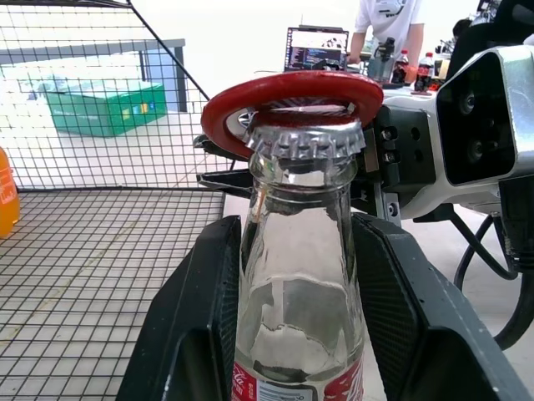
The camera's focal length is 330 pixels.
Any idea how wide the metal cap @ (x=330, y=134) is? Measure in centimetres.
Best guess: 1.1 cm.

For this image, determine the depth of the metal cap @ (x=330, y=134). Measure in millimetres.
I'd say 78 mm.

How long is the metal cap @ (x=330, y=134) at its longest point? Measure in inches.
Somewhere around 1.2 in.

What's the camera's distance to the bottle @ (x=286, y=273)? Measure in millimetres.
Looks like 93 mm.

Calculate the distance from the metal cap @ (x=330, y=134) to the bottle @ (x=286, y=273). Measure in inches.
Approximately 1.6 in.

